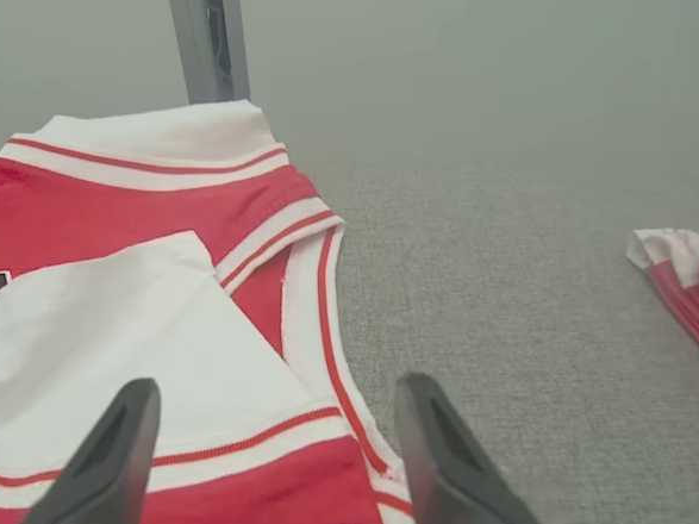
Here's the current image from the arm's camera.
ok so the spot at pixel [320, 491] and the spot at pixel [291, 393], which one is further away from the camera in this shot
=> spot at pixel [291, 393]
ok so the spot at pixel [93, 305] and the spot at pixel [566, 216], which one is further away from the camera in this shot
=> spot at pixel [566, 216]
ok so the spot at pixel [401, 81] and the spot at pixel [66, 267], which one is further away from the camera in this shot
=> spot at pixel [401, 81]
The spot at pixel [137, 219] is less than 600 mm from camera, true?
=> yes
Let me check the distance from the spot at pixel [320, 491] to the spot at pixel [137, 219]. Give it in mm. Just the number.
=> 171
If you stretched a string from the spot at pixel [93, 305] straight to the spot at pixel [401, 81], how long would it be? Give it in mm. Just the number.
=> 547
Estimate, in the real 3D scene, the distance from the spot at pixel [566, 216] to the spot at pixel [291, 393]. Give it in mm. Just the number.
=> 176
